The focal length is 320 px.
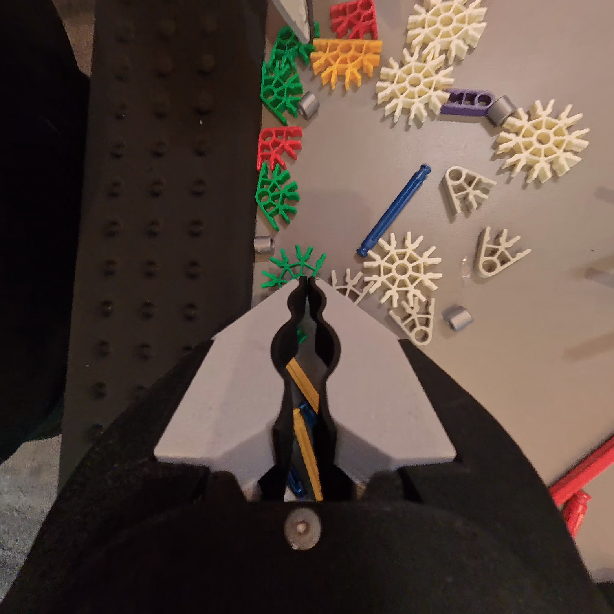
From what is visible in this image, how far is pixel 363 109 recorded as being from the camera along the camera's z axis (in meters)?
0.173

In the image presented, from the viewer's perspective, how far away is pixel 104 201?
0.564 feet

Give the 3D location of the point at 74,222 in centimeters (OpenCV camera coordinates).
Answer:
(-13.1, -4.7, 17.8)

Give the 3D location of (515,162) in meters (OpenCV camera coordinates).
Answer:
(0.101, -0.070, 0.155)

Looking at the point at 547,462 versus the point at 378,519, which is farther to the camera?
the point at 547,462

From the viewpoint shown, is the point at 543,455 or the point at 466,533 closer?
the point at 466,533

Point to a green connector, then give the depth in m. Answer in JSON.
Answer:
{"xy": [288, 265], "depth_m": 0.168}

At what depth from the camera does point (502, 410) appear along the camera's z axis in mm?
151

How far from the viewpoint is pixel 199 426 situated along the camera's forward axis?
0.069 meters

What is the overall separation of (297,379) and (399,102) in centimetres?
15.2

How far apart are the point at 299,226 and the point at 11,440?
199 millimetres

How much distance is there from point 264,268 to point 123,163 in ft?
0.311

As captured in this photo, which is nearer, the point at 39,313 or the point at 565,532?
the point at 565,532

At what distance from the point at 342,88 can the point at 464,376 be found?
16.6 centimetres

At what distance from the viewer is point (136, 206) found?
16.9 cm

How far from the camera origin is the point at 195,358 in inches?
3.42

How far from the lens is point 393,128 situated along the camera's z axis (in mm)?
169

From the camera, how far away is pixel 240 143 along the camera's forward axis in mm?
167
